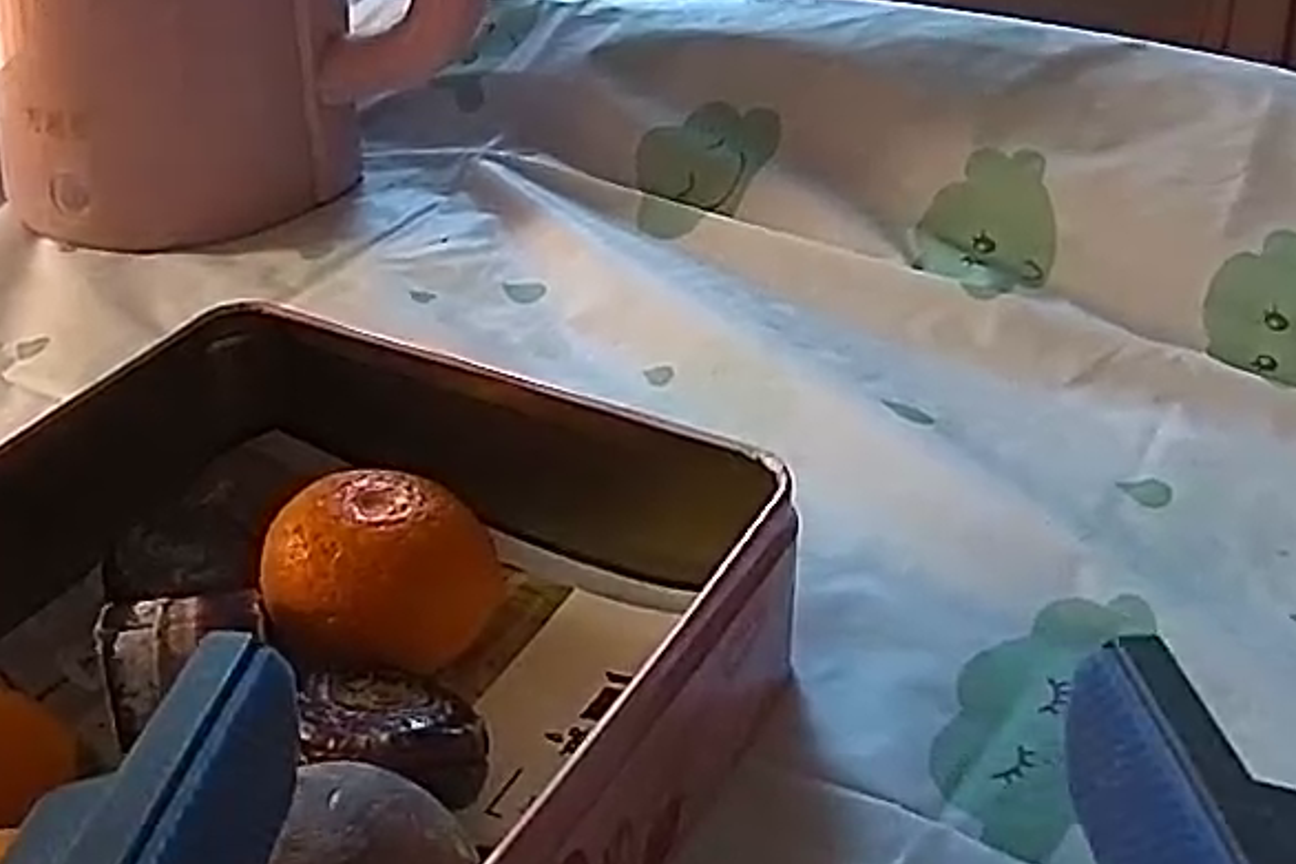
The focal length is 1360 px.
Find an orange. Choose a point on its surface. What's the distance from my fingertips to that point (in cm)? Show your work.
Where the fingertips would meet: pixel (685, 669), depth ≈ 12.9 cm
Orange: pixel (383, 573), depth ≈ 24.6 cm
Ahead = object depth − fingertip depth = 24.6 − 12.9 = 11.7 cm
Right of the fingertips ≈ -5.5 cm
Down from the fingertips ≈ 1.6 cm
Distance = √(ahead² + right² + down²) = √(11.7² + (-5.5)² + 1.6²) = 13.0 cm
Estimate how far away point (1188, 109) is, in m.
0.396
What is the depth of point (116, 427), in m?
0.284
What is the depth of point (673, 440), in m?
0.263
